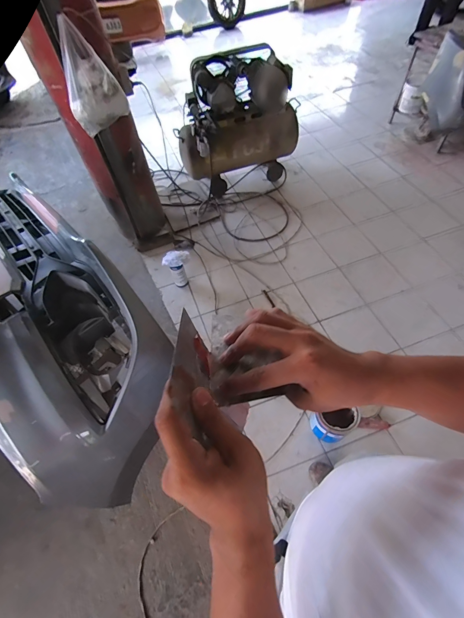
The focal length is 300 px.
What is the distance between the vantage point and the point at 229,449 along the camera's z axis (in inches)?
9.16

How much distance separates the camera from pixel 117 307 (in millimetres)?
805

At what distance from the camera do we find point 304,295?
6.147 feet

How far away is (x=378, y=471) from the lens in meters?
0.336

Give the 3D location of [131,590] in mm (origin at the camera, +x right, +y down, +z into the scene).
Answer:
(-409, 1147, 1163)

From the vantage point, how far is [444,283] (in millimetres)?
1960

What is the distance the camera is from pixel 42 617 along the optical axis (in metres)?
1.071

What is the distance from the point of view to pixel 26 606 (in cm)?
107.2

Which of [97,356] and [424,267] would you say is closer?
[97,356]

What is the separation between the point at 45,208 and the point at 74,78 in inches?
31.71

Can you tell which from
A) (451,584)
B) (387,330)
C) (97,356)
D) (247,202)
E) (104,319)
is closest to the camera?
(451,584)

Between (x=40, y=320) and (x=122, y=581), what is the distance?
1.231m

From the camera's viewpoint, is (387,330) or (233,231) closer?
(387,330)

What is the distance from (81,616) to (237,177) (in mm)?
2921

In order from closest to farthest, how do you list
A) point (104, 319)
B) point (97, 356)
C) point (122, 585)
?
point (104, 319), point (97, 356), point (122, 585)

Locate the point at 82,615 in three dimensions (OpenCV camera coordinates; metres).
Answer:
(-0.588, 1.204, 1.112)

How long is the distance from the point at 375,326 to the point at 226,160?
168.3 centimetres

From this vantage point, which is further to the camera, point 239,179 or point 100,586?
point 239,179

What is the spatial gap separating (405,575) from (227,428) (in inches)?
6.40

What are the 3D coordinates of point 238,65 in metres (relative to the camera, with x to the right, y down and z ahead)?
(0.040, -1.652, 2.104)

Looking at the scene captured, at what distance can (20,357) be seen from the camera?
2.323 ft

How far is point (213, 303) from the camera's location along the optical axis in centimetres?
189.5

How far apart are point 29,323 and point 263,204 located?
2.146 meters
